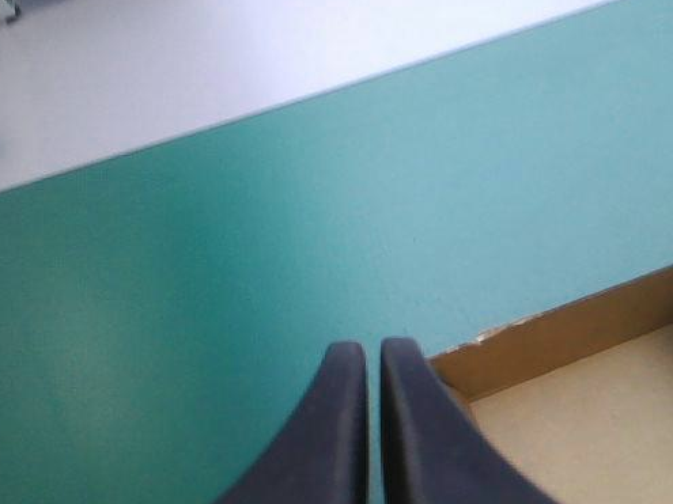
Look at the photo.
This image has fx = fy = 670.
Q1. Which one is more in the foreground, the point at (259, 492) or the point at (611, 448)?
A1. point at (259, 492)

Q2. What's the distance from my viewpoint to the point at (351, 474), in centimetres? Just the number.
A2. 8.0

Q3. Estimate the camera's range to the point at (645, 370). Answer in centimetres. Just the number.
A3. 47.1

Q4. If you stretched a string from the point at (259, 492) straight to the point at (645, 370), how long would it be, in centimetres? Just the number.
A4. 45.8

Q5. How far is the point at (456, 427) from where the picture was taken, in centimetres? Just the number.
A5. 8.7

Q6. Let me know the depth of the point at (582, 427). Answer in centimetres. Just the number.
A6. 46.1

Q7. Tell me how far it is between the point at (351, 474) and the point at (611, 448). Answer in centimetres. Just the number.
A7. 42.8

